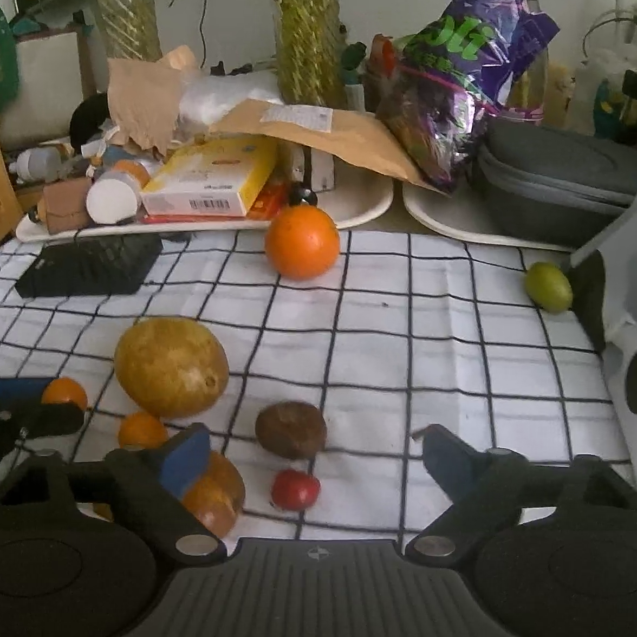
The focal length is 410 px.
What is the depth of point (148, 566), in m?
0.049
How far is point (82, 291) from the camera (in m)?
0.298
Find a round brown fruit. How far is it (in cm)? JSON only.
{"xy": [170, 364], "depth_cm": 18.8}
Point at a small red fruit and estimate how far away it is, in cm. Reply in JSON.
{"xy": [293, 491], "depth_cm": 16.8}
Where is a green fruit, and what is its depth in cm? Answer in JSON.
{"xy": [546, 285], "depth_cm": 23.9}
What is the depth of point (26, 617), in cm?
3.2
